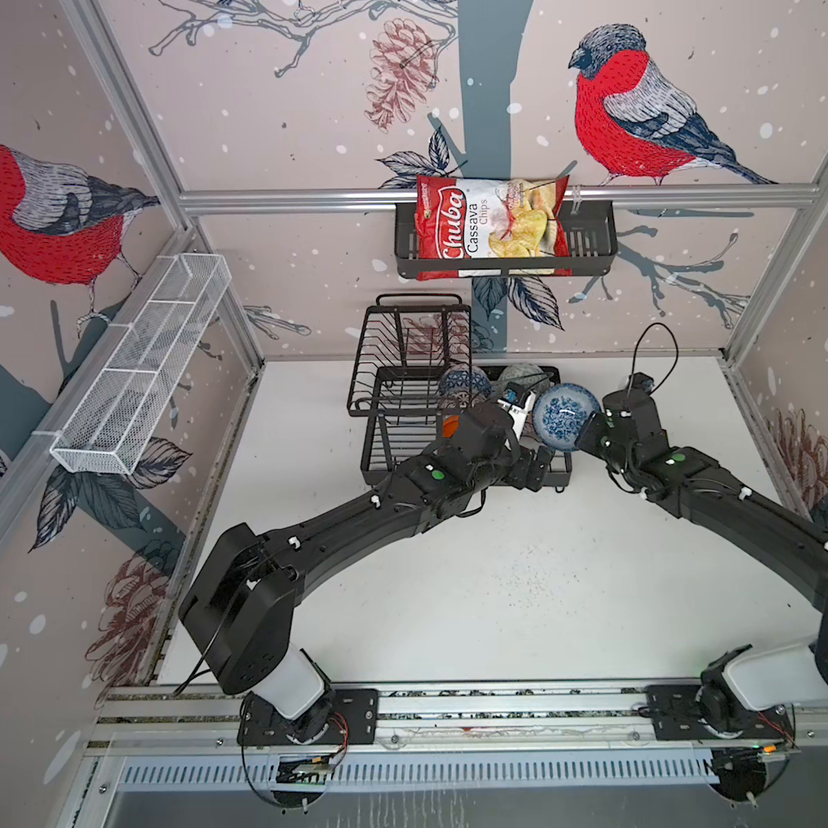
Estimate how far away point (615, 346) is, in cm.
128.6
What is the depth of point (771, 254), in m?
1.085
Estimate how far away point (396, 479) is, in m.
0.587
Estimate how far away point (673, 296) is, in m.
1.177
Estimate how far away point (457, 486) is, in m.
0.602
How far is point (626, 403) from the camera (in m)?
0.652
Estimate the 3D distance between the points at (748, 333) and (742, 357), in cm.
6.7
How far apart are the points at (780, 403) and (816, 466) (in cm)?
18.1
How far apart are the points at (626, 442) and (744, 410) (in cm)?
66.8
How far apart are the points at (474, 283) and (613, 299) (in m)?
0.335
